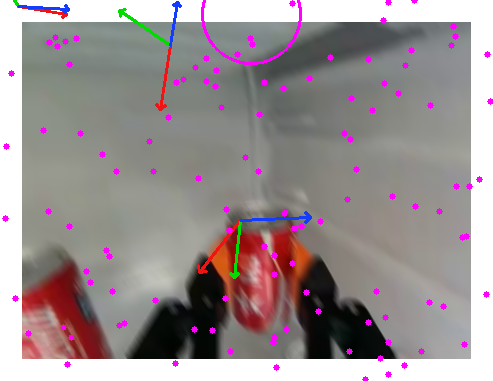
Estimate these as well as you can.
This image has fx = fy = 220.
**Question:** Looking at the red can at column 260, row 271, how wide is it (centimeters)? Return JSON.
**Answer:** {"result_cm": 3.8}

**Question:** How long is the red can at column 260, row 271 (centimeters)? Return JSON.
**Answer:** {"result_cm": 8.3}

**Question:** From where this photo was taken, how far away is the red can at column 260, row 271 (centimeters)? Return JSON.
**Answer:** {"result_cm": 13.1}

